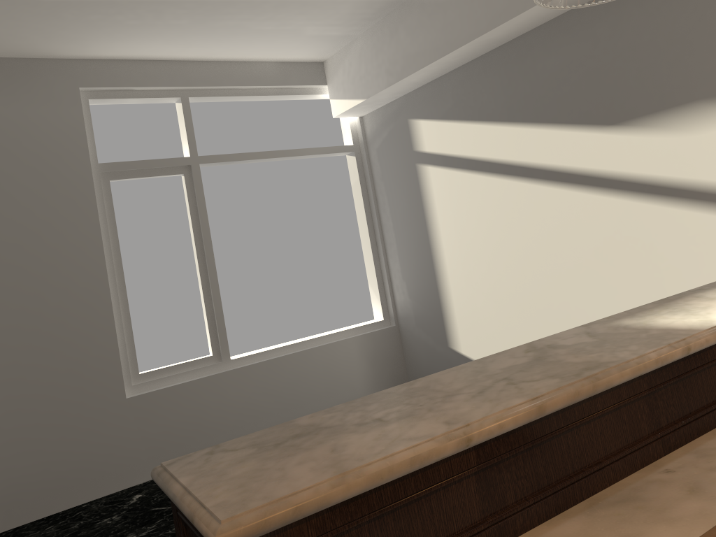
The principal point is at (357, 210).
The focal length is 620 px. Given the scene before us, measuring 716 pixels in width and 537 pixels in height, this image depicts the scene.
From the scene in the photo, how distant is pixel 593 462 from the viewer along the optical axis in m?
1.02

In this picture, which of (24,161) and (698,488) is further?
(24,161)

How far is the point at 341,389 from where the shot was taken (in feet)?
16.9

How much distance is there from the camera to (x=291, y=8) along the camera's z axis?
414cm

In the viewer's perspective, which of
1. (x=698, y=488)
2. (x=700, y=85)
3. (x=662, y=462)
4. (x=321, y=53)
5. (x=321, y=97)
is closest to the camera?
(x=698, y=488)

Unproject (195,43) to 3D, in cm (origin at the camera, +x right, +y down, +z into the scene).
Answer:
(-118, -121, 449)

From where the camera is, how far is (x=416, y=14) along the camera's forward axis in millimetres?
4291

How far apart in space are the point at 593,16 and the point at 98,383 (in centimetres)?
388

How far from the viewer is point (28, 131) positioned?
13.6 feet

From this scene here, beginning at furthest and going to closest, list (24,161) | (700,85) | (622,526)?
(24,161) > (700,85) > (622,526)

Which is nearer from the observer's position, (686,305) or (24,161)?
(686,305)

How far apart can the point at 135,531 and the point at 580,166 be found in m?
3.27

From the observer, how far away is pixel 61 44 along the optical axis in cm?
409

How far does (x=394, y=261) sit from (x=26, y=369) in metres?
2.92

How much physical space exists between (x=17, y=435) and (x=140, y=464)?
32.1 inches

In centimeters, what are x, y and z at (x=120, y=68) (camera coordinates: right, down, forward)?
(-175, -104, 454)

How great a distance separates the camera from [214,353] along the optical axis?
4.72 metres

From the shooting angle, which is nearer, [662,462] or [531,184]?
[662,462]

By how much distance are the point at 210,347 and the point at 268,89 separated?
7.11ft

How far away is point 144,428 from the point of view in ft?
14.1

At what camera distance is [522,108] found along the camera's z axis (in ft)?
13.0

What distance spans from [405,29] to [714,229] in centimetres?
242

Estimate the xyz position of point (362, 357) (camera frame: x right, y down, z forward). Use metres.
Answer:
(0.04, 1.26, 5.28)
